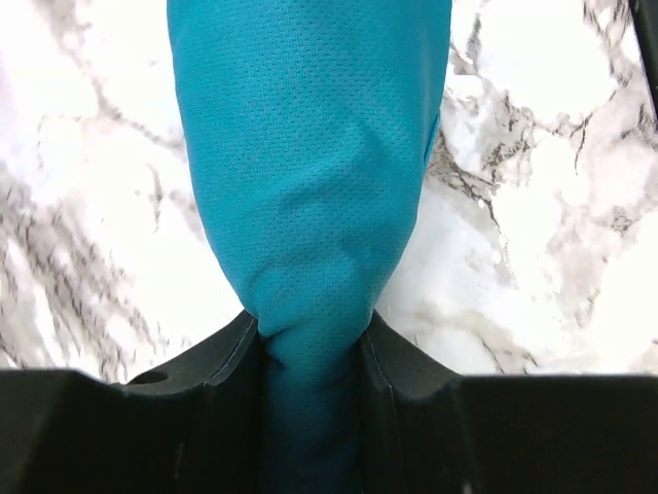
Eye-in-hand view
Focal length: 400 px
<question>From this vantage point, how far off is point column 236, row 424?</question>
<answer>9.2 cm</answer>
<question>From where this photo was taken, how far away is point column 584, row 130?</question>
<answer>14.6 cm</answer>
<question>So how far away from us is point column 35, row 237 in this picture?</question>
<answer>18.4 cm</answer>
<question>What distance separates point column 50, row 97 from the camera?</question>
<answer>17.2 cm</answer>
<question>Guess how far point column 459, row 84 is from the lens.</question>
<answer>14.9 cm</answer>
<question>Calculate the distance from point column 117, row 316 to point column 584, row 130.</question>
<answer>21.0 cm</answer>
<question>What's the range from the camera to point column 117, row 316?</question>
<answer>18.6 cm</answer>
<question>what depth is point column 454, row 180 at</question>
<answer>15.5 cm</answer>
